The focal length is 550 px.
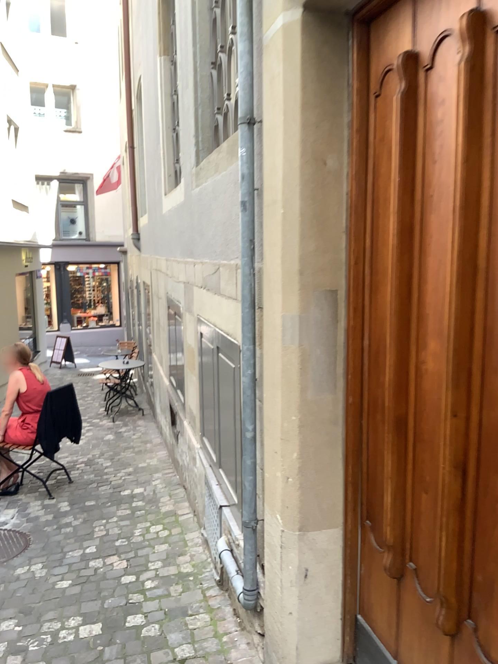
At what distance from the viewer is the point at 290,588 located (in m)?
1.86

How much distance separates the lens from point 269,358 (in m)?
1.86

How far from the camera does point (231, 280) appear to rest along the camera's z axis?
2402 mm

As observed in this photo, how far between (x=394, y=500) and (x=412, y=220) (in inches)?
31.2

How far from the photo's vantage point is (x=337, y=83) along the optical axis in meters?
1.66

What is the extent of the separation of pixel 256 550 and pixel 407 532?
0.81 meters

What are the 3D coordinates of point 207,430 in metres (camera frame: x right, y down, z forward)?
(-0.24, 0.58, 3.17)

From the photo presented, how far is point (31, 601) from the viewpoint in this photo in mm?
2812

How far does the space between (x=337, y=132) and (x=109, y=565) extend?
8.67ft

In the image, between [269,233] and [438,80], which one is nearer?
[438,80]

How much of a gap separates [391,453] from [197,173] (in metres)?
2.26

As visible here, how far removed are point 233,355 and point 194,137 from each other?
1.67m

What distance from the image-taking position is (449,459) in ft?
4.23

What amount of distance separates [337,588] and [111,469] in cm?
338

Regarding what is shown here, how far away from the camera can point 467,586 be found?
1307mm

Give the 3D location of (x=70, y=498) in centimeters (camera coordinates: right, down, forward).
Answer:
(-140, 131, 432)

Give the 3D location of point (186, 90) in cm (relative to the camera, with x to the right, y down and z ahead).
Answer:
(-41, -154, 357)

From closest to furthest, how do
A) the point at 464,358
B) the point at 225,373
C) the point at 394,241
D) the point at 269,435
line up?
the point at 464,358 → the point at 394,241 → the point at 269,435 → the point at 225,373

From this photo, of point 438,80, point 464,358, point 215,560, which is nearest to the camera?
point 464,358

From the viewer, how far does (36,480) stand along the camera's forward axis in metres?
4.70

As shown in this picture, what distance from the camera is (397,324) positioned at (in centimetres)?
151

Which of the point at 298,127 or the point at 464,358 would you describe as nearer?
the point at 464,358

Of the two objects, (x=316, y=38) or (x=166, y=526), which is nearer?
(x=316, y=38)
